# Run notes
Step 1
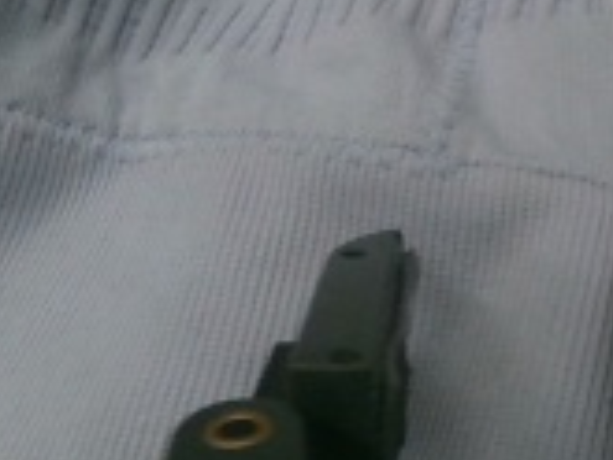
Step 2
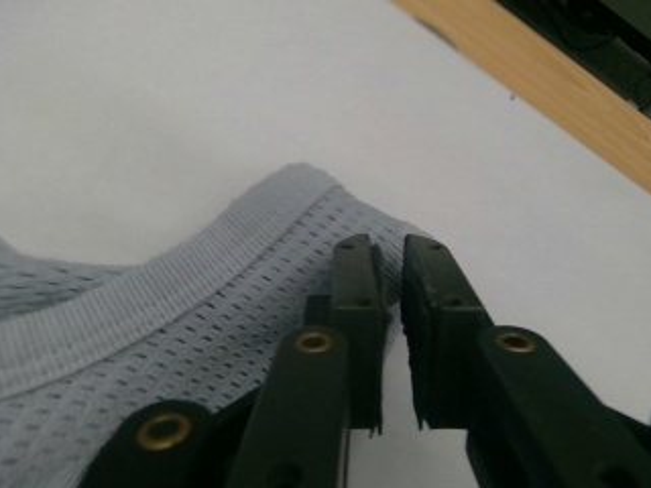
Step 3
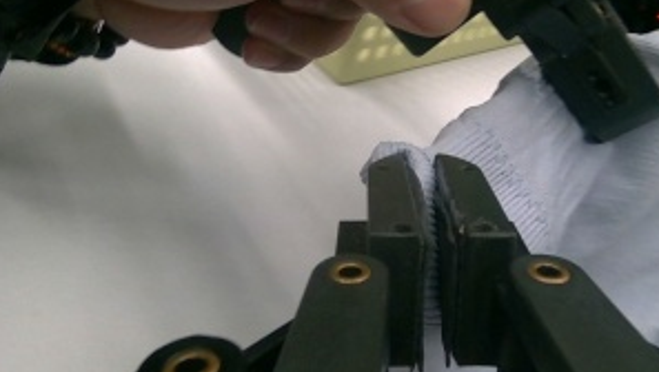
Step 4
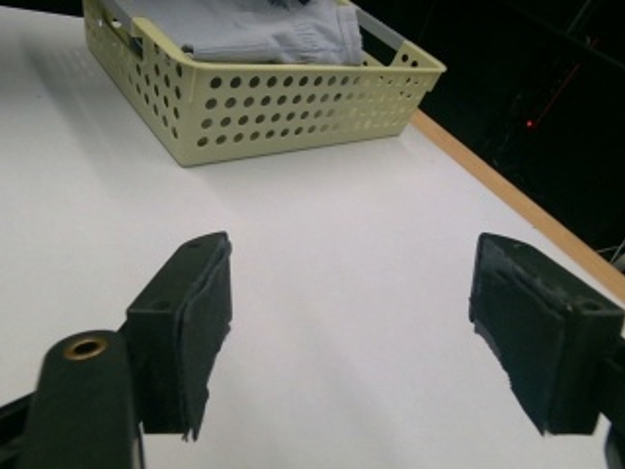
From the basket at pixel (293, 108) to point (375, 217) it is 109 mm.
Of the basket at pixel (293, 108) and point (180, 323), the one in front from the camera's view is point (180, 323).
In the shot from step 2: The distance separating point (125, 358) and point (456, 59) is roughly 183 mm.
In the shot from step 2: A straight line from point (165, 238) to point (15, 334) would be 43 mm long.
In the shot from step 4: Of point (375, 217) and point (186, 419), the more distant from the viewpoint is point (375, 217).
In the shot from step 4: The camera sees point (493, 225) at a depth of 397 mm.
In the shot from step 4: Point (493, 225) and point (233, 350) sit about 285 mm from each other.
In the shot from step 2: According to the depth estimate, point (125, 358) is 86 mm from the camera.
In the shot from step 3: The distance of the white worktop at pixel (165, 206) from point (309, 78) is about 132 mm.
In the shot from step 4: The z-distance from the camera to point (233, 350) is 217 mm.
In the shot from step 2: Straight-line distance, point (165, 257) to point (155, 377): 25 mm.
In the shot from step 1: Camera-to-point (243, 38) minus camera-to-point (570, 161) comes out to 48 mm.
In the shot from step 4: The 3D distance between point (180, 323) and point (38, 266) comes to 189 mm.
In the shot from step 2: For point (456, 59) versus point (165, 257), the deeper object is point (456, 59).
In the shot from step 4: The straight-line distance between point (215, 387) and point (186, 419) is 137 mm.
